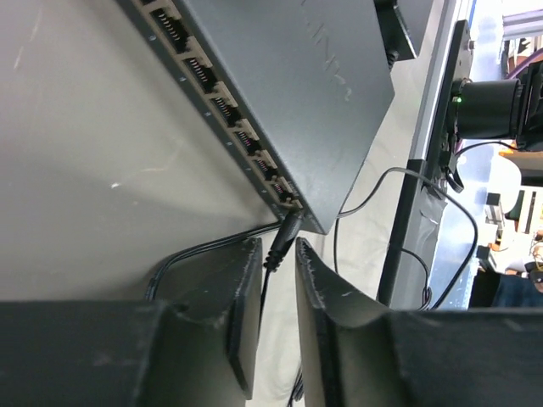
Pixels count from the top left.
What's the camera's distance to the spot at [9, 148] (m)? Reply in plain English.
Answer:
The spot at [9, 148] sits 0.078 m from the camera.
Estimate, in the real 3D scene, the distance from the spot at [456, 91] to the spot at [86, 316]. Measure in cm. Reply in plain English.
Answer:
The spot at [456, 91] and the spot at [86, 316] sit about 40.9 cm from each other.
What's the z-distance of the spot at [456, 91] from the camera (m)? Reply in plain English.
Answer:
The camera is separated from the spot at [456, 91] by 0.355 m.
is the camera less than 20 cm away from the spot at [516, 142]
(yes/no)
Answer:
No
